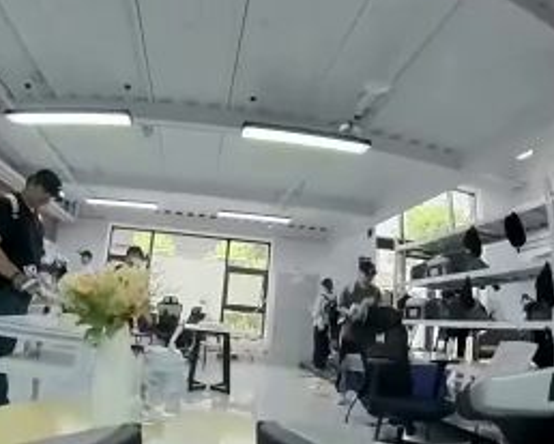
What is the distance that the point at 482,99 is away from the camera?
9.265 ft

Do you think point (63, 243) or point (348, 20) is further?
point (63, 243)

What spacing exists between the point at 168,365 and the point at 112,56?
2700 mm

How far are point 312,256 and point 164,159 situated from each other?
2913 mm

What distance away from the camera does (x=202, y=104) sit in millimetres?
3096

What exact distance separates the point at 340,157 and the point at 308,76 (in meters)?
1.496

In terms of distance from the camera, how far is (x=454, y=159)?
3776mm

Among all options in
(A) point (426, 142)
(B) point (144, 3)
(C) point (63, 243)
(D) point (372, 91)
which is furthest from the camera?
(C) point (63, 243)

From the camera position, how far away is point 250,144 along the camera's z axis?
3861 millimetres

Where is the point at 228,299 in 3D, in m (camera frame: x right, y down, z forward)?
(-0.771, 1.260, 5.117)

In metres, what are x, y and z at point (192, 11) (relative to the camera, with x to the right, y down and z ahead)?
(-0.533, -1.501, 2.063)

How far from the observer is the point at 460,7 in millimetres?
1939

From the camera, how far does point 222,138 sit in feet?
12.189

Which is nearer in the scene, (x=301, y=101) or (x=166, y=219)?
(x=301, y=101)

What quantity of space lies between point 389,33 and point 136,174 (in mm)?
3830

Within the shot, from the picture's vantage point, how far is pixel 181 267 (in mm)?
5070

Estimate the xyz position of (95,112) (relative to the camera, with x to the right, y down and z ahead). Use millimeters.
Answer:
(-1530, -1005, 2498)

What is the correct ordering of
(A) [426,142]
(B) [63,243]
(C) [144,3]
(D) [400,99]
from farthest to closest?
(B) [63,243]
(A) [426,142]
(D) [400,99]
(C) [144,3]

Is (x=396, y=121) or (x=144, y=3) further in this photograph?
(x=396, y=121)

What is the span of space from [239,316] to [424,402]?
3.524 meters

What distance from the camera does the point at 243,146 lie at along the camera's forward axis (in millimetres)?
3915

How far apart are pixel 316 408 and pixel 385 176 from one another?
3.087 meters

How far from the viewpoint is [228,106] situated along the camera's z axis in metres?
3.147
